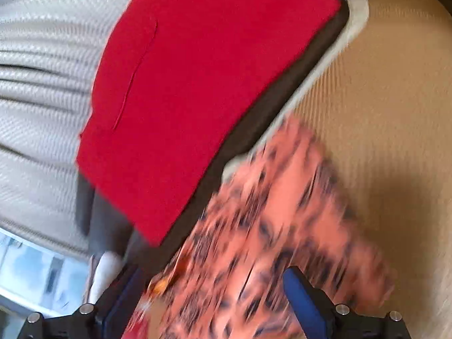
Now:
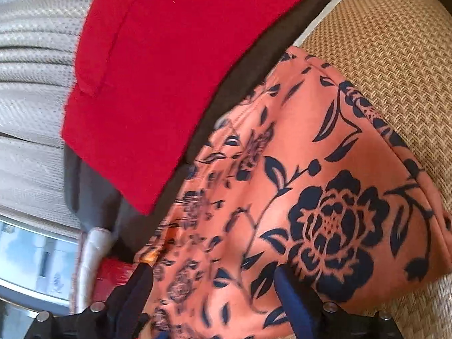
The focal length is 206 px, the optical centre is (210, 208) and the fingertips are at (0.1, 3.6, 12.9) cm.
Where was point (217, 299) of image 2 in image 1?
[221, 318]
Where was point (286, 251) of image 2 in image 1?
[269, 285]
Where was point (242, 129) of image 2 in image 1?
[244, 185]
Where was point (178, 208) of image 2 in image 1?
[188, 246]
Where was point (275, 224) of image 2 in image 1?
[265, 265]
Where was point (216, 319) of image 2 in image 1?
[220, 336]
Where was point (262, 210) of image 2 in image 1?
[256, 255]
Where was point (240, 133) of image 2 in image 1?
[243, 189]
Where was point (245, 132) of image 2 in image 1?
[247, 189]
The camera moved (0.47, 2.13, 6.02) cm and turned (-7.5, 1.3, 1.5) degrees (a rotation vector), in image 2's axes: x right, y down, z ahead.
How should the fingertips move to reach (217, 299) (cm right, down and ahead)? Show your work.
In image 1: (221, 318)
Lens distortion: too large to triangulate
Estimated depth ≈ 19.0 cm
Right of the camera ≈ 0.7 cm
Down from the camera ≈ 9.0 cm
From the fingertips = (right, down, depth) - fingertips = (0.7, 9.0, 19.0) - (0.1, 3.6, 12.9) = (0.6, 5.4, 6.1) cm
Would closing now pinch that exact spot? no
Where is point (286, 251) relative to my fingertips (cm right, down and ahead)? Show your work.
In image 1: (269, 285)
Lens distortion: too large to triangulate
Estimated depth ≈ 14.2 cm
Right of the camera ≈ 5.6 cm
Down from the camera ≈ 3.1 cm
From the fingertips = (right, down, depth) - fingertips = (5.6, 3.1, 14.2) - (0.1, 3.6, 12.9) = (5.5, -0.5, 1.3) cm
Would closing now pinch that exact spot? no
